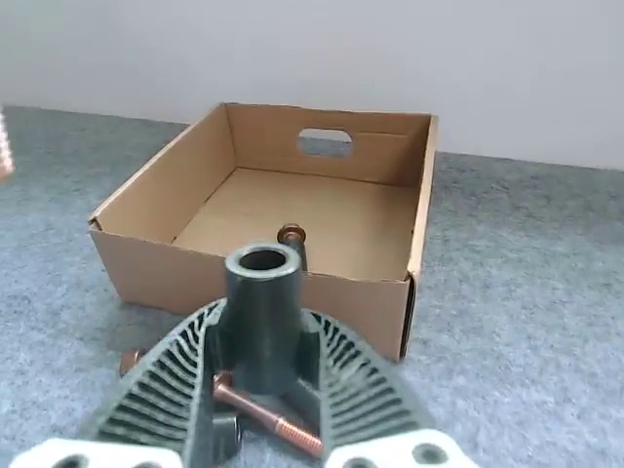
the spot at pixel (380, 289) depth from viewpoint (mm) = 210
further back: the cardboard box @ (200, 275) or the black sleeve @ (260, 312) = cardboard box
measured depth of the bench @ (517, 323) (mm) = 263
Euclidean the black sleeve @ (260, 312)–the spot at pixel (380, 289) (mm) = 118
